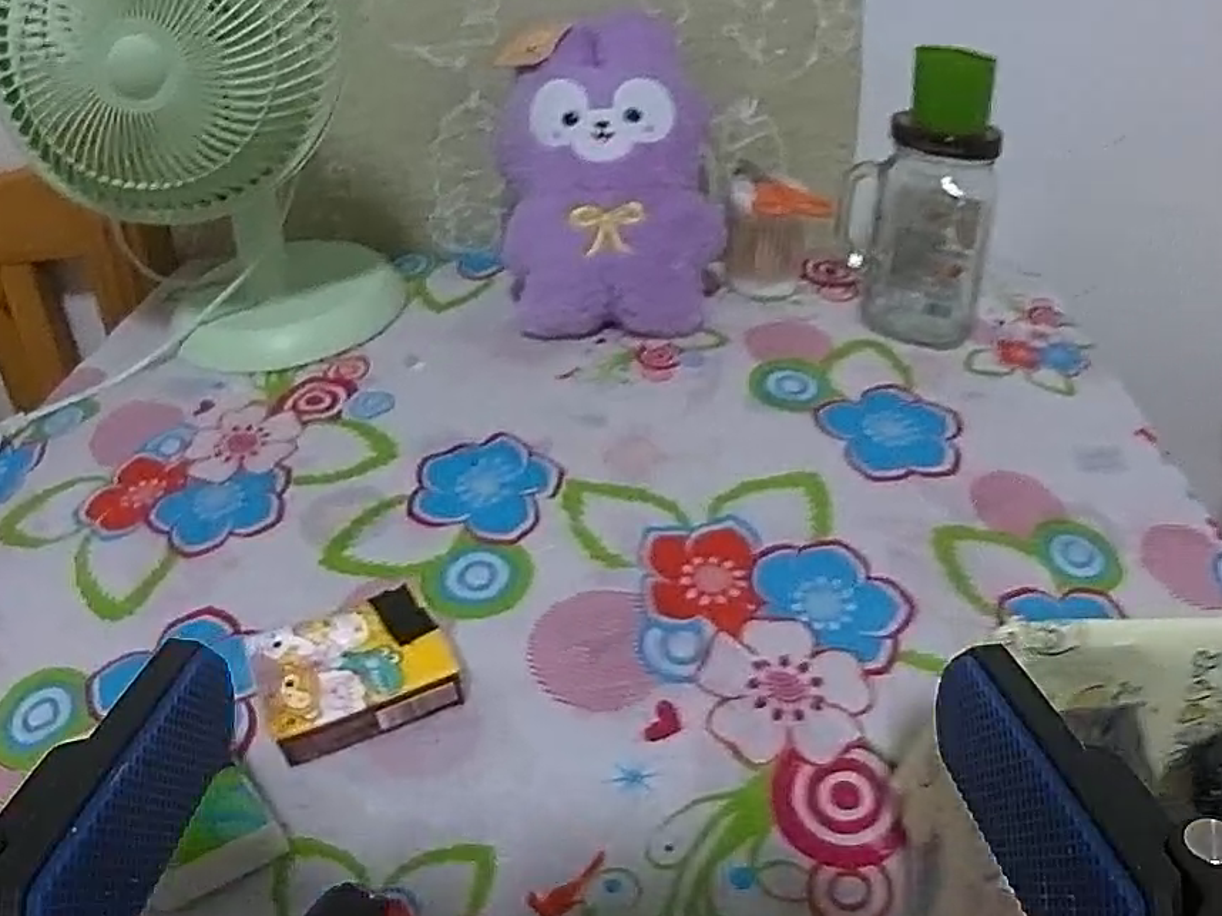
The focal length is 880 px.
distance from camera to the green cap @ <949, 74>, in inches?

Around 18.2 in.

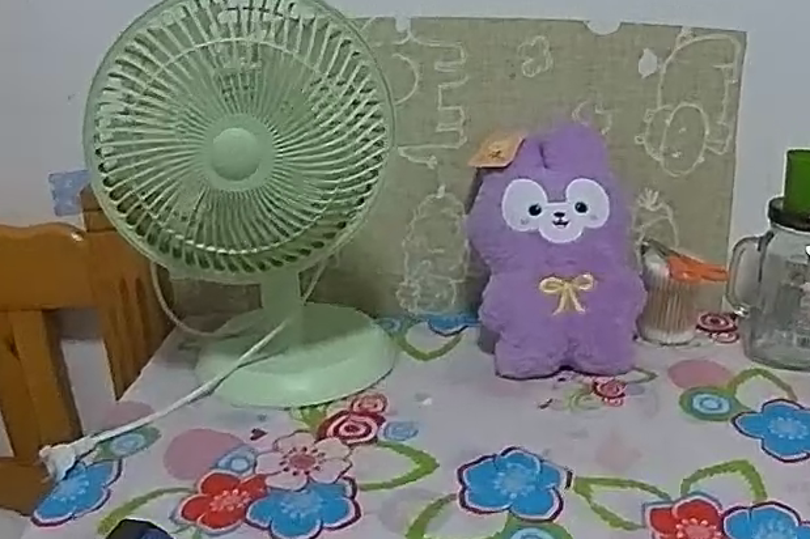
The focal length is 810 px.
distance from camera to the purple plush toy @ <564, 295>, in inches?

Around 25.9 in.

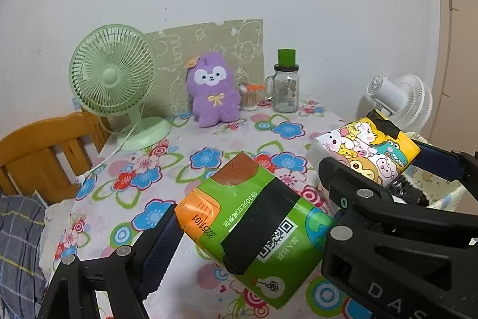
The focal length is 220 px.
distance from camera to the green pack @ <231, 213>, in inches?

Around 4.0 in.

